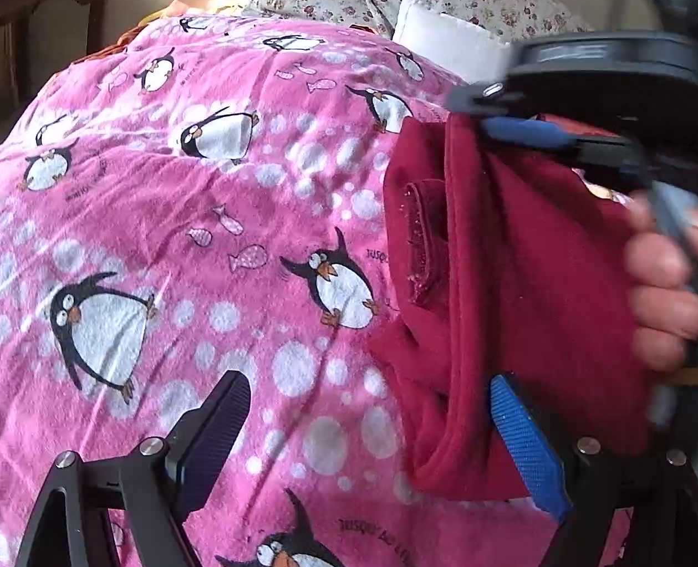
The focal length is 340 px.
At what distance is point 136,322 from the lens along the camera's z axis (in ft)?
0.409

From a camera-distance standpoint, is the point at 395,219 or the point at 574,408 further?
the point at 395,219

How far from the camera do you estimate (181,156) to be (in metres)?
0.178

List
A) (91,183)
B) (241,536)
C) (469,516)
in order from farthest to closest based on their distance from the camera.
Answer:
(91,183), (469,516), (241,536)

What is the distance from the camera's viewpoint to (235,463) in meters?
0.112

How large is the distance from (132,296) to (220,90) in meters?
0.154

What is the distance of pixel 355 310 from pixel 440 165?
9.1 centimetres

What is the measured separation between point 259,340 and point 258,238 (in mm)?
55

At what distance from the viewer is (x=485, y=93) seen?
0.136 metres

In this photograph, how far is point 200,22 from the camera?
0.318 m

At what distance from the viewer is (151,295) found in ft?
0.437

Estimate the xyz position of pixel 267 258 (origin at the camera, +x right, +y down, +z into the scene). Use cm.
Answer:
(-4.1, -1.2, 16.7)

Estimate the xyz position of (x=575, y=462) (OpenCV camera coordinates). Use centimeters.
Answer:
(5.3, 4.3, 5.9)

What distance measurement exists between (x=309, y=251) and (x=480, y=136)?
10.7 centimetres

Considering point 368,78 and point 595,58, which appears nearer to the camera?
point 595,58

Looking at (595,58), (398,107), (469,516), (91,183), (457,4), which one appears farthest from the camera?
(457,4)

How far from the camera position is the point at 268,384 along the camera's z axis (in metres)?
0.135

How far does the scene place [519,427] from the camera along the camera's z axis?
8.4cm

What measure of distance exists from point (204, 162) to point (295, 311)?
0.107m

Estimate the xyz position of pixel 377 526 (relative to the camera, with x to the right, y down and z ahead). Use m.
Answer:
(0.010, 0.094, 0.108)

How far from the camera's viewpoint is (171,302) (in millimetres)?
136

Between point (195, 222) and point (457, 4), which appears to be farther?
point (457, 4)

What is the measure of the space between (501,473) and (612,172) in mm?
153
